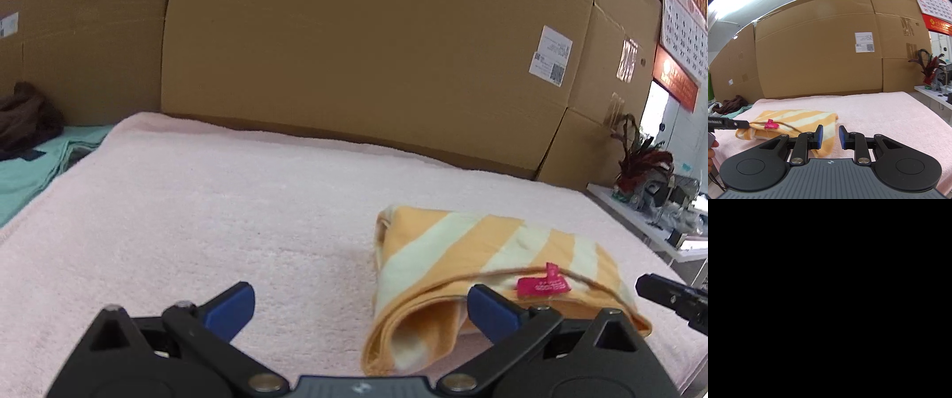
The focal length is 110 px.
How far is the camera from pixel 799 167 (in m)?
0.051

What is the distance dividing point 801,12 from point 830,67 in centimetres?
32.2

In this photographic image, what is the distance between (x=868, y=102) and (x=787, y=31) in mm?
495

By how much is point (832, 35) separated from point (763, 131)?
443mm

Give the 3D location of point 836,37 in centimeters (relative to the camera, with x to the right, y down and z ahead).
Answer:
(2.3, -26.6, 44.0)

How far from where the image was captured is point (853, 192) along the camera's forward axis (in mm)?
35

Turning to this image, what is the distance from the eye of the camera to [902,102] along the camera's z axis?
329mm

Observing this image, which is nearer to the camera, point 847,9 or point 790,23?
point 847,9

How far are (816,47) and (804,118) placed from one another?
365mm

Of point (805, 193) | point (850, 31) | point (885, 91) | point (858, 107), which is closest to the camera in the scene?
point (805, 193)

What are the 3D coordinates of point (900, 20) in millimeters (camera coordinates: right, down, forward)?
(323, -373, 363)

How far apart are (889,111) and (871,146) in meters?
0.245

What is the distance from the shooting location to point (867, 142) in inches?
3.31

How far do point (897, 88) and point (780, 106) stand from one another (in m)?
0.565

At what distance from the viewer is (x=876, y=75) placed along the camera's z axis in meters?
0.473

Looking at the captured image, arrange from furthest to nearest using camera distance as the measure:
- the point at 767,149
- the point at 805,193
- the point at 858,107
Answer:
the point at 858,107 → the point at 767,149 → the point at 805,193

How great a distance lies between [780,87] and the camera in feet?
1.884

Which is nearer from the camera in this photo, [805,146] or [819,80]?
[805,146]

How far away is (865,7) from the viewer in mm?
369

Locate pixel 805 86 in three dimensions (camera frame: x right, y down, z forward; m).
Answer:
(-0.125, -0.066, 0.549)

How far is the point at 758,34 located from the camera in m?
0.490

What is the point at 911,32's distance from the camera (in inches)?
14.80

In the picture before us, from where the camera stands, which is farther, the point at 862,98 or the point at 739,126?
the point at 862,98
